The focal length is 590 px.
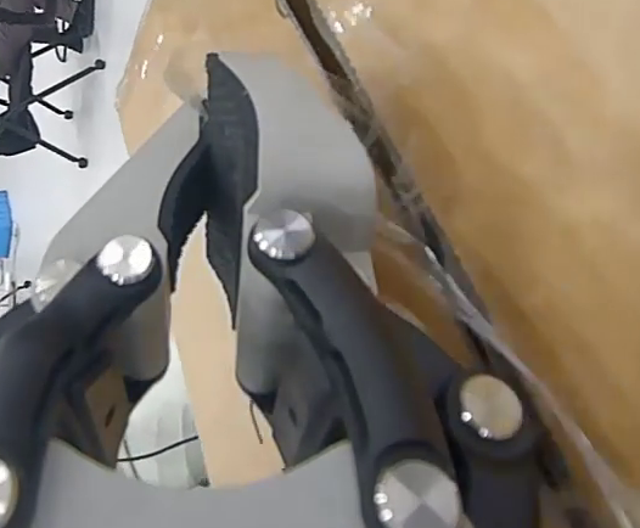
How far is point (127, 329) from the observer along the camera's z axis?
0.265ft

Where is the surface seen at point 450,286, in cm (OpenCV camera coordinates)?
(2.2, 0.3, 10.7)

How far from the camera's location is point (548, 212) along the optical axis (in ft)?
0.295

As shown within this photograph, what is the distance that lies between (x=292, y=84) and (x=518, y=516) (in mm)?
72

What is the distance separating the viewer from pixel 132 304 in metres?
0.079

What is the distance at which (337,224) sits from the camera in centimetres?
9.5

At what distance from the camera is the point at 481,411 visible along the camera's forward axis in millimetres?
79

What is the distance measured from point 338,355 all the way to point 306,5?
81mm

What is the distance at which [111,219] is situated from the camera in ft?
0.294

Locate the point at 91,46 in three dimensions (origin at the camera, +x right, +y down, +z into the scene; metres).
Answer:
(-1.092, -1.009, 2.512)

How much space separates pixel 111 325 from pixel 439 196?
59mm

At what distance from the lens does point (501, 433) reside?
78mm

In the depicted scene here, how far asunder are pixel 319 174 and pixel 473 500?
0.047m

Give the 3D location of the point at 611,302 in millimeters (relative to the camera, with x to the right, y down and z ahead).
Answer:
(38, 5, 86)

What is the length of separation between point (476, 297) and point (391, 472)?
0.043 metres

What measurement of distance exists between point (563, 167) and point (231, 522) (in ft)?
0.204

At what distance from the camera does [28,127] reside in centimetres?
250.8

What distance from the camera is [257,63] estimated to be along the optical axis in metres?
0.108
